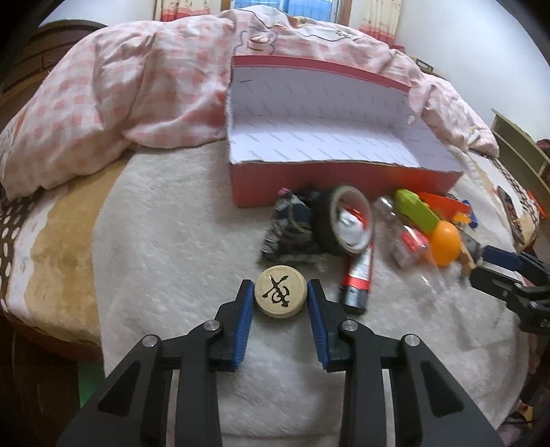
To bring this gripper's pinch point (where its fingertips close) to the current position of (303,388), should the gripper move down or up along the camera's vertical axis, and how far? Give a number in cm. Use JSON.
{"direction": "down", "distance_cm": 5.2}

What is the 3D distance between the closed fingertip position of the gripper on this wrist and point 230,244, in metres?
0.049

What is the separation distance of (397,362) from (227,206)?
0.538ft

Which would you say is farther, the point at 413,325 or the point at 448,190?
the point at 448,190

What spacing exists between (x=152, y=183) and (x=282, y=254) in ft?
0.521

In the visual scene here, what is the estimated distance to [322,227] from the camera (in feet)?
0.416

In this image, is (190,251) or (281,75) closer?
(190,251)

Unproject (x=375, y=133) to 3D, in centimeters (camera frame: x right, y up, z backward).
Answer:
(15.8, 15.9, -29.5)

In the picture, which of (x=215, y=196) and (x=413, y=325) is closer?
(x=413, y=325)

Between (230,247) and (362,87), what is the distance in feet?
0.937

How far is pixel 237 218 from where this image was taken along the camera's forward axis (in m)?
0.170

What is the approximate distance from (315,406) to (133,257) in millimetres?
154

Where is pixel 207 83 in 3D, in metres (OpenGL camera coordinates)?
(-0.096, 0.196, -0.220)

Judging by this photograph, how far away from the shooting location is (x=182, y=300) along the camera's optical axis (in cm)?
11.8

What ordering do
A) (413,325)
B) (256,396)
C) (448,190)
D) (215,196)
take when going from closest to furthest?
1. (256,396)
2. (413,325)
3. (215,196)
4. (448,190)

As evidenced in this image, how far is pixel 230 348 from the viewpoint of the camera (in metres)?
0.070

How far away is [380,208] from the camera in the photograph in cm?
17.0

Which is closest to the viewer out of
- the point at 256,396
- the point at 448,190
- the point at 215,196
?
the point at 256,396

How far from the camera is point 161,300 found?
0.366 ft

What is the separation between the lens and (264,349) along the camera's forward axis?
0.108 metres

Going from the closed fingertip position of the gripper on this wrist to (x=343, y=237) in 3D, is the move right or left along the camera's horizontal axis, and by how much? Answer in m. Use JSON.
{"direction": "right", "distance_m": 0.043}

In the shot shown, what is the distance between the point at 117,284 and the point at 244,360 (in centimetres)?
10.3

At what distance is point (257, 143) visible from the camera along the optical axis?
232mm

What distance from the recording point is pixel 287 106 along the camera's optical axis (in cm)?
25.6

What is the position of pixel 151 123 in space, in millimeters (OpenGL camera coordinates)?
(-173, 145, -219)

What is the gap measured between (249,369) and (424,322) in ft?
0.428

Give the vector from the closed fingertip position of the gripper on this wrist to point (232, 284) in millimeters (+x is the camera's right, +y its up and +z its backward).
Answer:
(-31, -1, -3)
